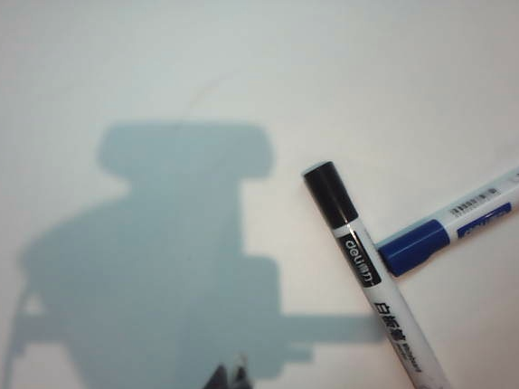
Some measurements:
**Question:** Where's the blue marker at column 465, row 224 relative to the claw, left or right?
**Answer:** Pretty sure it's right.

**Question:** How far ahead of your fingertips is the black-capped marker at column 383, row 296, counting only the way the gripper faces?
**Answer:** The black-capped marker at column 383, row 296: 8.9 centimeters.

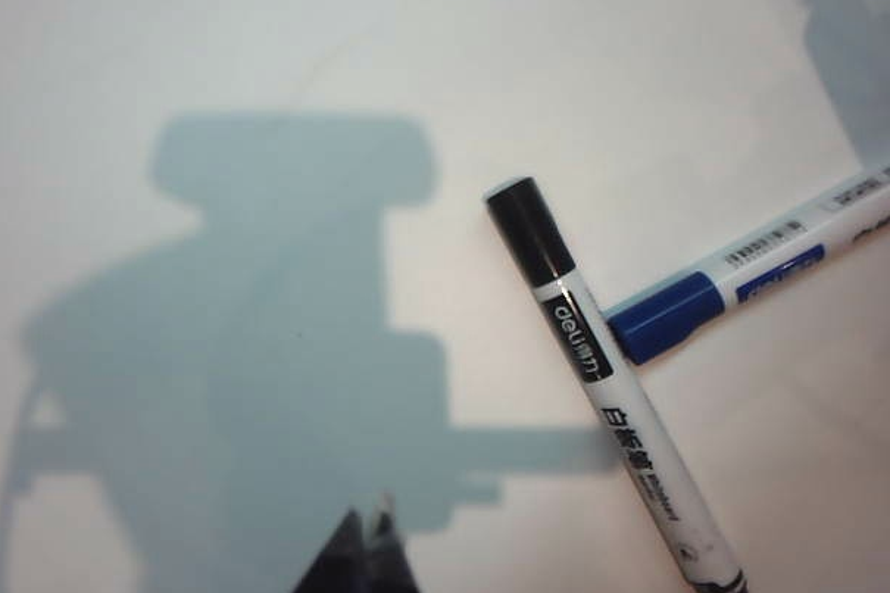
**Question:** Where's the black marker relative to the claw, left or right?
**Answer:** Pretty sure it's right.

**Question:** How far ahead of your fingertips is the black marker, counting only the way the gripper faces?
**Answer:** The black marker: 9.0 centimeters.

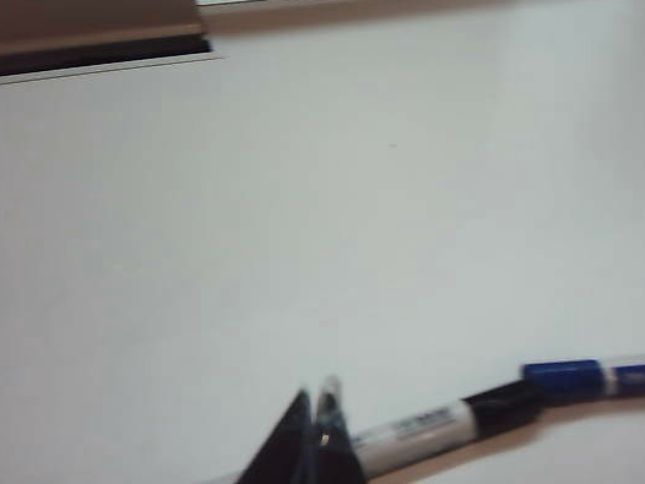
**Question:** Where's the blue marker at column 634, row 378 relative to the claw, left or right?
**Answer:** Pretty sure it's right.

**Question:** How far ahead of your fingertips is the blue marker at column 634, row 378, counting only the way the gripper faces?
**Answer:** The blue marker at column 634, row 378: 9.9 centimeters.

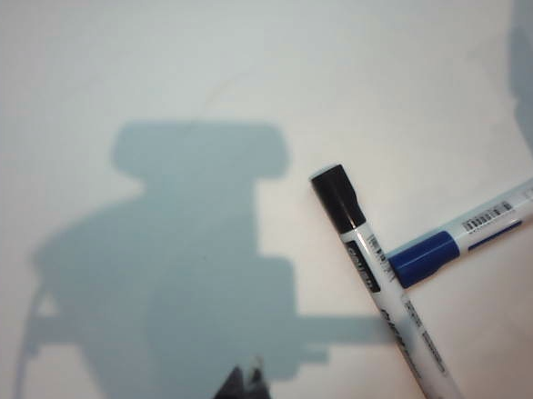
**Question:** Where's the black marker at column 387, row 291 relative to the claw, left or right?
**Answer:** Pretty sure it's right.

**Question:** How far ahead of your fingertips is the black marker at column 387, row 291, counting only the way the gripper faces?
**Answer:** The black marker at column 387, row 291: 9.1 centimeters.

